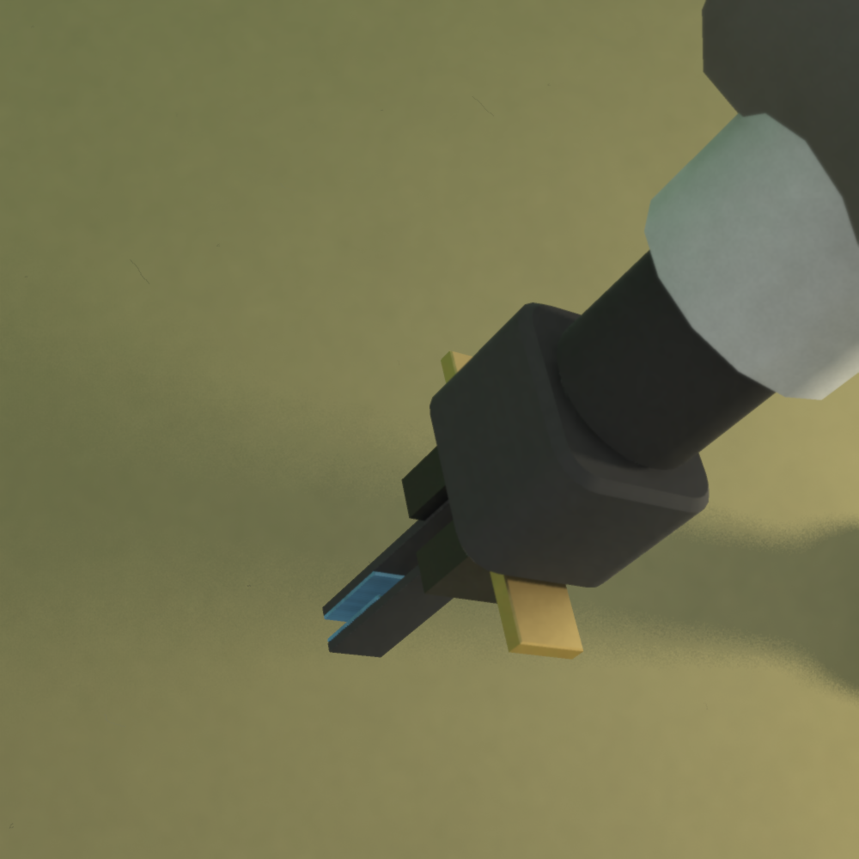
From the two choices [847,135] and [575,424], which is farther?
[575,424]

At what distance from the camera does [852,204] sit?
26.1cm

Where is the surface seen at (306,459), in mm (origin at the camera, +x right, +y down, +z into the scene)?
(-78, 19, 838)

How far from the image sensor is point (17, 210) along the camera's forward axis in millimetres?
965

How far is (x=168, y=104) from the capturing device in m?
1.034

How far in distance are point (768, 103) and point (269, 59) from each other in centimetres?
84.8

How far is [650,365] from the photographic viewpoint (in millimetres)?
310

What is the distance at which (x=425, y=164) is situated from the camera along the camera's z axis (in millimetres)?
996

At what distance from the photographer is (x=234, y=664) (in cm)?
75.5

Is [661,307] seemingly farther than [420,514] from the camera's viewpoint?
No

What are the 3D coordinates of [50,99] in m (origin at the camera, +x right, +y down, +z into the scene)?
(-0.296, -0.258, 1.037)

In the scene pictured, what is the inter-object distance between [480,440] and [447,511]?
0.046m

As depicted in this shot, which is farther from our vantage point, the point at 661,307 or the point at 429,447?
the point at 429,447

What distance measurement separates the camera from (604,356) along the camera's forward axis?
319 mm

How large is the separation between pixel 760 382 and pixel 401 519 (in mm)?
530

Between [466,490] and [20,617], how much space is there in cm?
50.0

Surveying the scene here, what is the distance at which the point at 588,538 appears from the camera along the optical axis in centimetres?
34.1

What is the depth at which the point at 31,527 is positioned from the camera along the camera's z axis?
0.808 meters

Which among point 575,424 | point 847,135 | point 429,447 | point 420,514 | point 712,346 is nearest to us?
point 847,135

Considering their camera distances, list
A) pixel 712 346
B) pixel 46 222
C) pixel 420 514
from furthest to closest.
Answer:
pixel 46 222 → pixel 420 514 → pixel 712 346

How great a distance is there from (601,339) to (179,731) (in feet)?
1.596

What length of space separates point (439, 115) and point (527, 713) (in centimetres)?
49.7

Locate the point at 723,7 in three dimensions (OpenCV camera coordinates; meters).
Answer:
(0.062, -0.088, 0.278)
